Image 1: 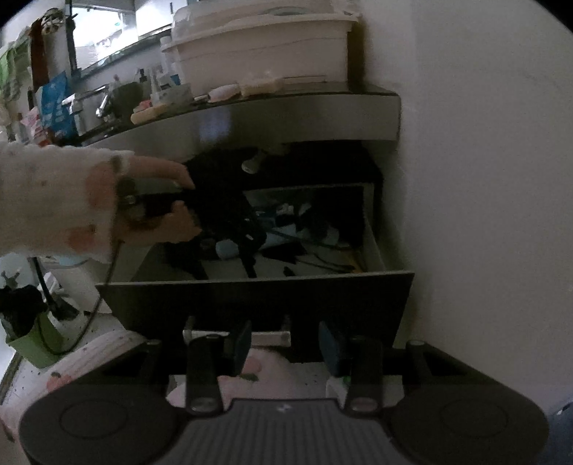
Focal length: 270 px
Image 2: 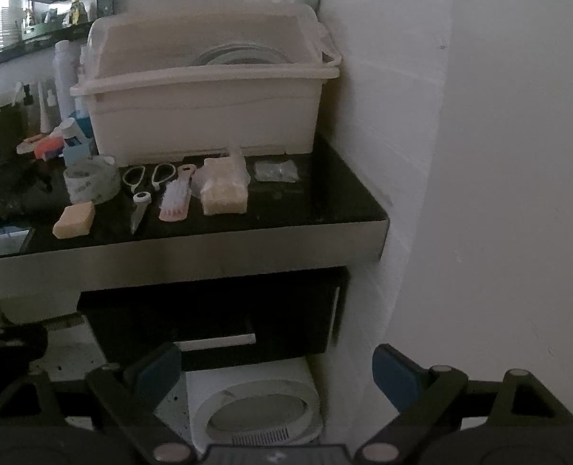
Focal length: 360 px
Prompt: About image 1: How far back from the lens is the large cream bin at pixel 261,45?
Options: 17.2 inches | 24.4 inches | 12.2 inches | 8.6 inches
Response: 17.2 inches

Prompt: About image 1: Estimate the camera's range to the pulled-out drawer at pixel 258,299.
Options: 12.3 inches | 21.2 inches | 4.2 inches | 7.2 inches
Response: 12.3 inches

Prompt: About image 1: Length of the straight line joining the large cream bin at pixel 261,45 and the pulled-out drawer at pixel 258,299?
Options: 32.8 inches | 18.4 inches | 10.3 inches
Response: 18.4 inches

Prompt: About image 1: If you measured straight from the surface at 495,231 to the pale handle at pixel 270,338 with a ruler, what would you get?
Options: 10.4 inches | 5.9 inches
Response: 10.4 inches

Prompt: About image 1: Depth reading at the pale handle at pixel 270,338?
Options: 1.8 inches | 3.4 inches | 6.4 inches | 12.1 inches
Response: 12.1 inches

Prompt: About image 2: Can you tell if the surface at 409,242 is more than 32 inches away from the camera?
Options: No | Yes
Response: No

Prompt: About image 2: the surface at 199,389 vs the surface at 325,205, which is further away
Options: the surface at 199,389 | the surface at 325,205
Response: the surface at 199,389

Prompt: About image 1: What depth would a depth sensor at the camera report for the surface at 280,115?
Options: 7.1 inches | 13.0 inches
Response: 13.0 inches

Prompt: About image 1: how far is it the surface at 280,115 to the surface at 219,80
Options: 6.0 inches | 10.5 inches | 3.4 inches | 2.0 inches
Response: 10.5 inches

